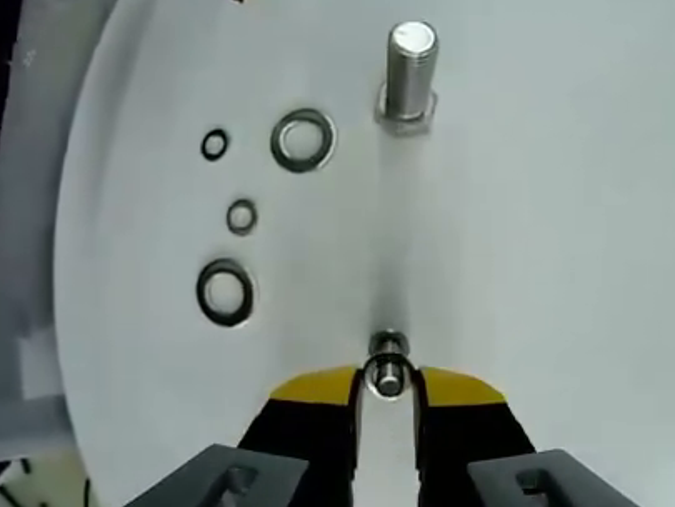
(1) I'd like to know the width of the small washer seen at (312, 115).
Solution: approx. 3.4cm
